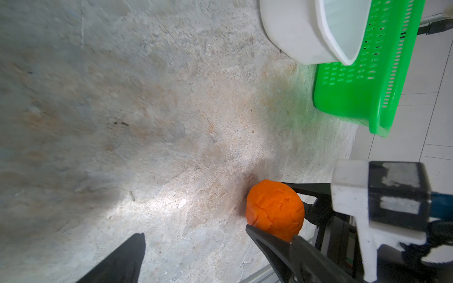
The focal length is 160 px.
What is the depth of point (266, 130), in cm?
21.7
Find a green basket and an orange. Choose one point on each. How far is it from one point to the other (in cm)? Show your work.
Green basket: at (357, 90), depth ≈ 22.8 cm
Orange: at (276, 210), depth ≈ 17.0 cm
Difference across the image ≈ 19.8 cm
Depth difference = 22.8 - 17.0 = 5.8 cm
Distance = sqrt(difference across the image^2 + depth difference^2) = sqrt(19.8^2 + 5.8^2) = 20.6 cm
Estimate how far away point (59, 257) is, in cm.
9.8
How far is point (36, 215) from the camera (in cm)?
8.8
